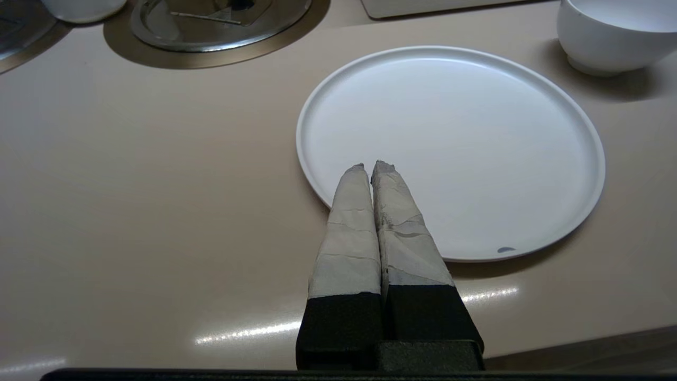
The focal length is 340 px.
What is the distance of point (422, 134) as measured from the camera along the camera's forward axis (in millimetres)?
353

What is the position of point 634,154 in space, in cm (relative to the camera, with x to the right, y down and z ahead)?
(28.1, -3.7, 32.2)

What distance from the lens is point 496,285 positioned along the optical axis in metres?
0.260

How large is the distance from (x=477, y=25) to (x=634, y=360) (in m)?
0.412

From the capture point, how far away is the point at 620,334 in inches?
9.23

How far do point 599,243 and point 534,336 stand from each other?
0.334 feet

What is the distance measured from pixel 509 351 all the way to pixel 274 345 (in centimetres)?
16.2

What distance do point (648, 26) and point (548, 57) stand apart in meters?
0.091

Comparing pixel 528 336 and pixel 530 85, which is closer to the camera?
pixel 528 336

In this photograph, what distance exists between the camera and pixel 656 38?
1.020 ft

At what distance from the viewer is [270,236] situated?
11.74 inches

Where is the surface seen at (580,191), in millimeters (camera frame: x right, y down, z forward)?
(210, -2, 295)

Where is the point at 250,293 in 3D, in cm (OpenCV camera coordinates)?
(-6.9, 7.7, 26.8)

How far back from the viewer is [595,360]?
230mm

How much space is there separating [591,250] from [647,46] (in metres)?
0.208

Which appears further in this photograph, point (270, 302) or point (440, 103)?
point (440, 103)

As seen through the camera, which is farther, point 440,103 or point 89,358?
point 440,103

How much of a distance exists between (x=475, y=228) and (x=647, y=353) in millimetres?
135

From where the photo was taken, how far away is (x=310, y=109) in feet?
1.175

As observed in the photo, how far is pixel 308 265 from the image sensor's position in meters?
0.279

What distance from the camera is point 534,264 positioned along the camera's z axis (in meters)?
0.267
